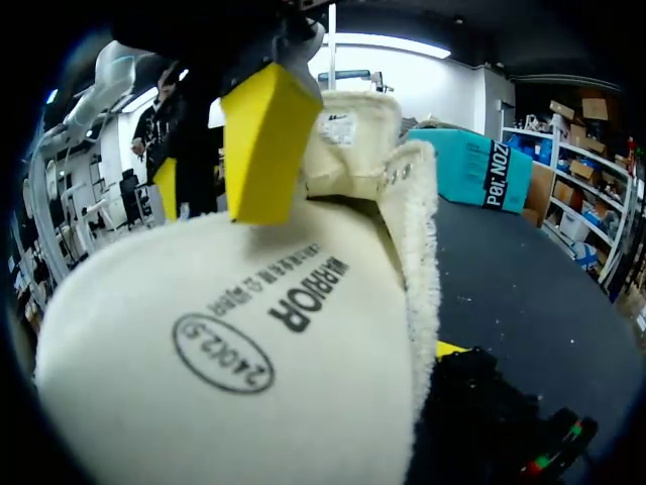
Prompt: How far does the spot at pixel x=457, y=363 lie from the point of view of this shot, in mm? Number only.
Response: 61

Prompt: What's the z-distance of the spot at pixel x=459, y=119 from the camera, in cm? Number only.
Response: 249.5

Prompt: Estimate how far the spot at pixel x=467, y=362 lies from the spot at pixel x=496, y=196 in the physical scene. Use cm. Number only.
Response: 43.0

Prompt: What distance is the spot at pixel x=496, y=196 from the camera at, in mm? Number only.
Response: 336

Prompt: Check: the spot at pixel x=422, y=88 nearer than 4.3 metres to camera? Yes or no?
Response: Yes

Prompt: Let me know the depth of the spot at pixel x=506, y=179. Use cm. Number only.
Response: 31.2

